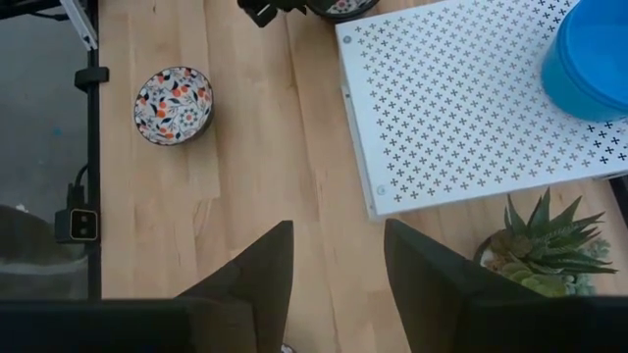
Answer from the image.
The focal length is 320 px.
Considering only up and down in the image, which one takes the gripper toward the bright blue bowl @ (587,83)?
=> up
With the wrist camera held in place, toward which side should the small potted plant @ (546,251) be moved to centre it horizontally in the image?
=> left
As seen in the picture, which way should the gripper move horizontally to make room between itself and the bright blue bowl @ (587,83)?
=> left
Quick check: if the gripper pushes 35 centimetres straight ahead, do the fingertips go beyond the small potted plant? (Y/N)
=> Y
Does the small potted plant need to move down or up in the image so that it reaches the bright blue bowl @ (587,83)?
=> up
